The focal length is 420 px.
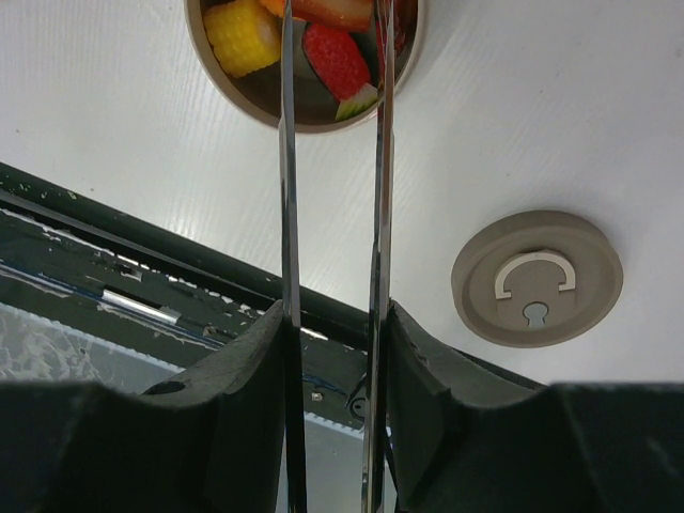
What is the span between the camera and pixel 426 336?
106 mm

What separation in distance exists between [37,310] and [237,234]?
0.761 ft

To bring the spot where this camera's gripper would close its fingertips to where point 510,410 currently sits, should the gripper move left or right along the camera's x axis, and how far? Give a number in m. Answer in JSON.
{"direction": "right", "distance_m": 0.019}

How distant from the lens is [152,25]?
0.244 meters

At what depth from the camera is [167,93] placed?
267 millimetres

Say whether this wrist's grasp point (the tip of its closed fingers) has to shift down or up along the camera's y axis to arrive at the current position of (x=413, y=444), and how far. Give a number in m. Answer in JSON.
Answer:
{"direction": "down", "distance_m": 0.018}

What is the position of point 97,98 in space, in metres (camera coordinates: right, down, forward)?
(-0.162, -0.106, 0.274)

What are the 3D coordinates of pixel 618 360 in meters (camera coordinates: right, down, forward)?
(0.239, 0.089, 0.357)

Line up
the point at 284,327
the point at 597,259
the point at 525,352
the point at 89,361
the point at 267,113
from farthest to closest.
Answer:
the point at 89,361
the point at 525,352
the point at 597,259
the point at 267,113
the point at 284,327

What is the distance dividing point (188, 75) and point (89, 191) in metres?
0.131

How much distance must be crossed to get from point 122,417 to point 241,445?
0.031 m

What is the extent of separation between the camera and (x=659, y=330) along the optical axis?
0.332 metres

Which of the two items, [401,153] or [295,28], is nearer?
[295,28]

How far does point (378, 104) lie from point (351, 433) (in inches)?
14.24

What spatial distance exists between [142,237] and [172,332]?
98 millimetres

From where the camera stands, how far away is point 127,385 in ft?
1.481

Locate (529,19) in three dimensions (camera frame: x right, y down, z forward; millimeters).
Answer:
(101, -128, 221)

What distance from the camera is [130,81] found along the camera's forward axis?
0.870 ft

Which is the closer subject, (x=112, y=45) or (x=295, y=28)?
(x=295, y=28)

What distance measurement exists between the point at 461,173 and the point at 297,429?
21.0 cm

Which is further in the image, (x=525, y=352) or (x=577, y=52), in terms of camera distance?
(x=525, y=352)

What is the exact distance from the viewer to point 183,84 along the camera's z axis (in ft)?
0.861

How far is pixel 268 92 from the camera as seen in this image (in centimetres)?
24.1

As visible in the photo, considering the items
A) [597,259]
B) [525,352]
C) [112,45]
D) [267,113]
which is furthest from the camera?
[525,352]

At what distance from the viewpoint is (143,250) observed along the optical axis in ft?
1.175

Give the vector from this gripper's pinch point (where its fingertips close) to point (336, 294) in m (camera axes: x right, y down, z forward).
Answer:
(-0.003, 0.014, 0.199)

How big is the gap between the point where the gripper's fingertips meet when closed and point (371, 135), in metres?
0.154
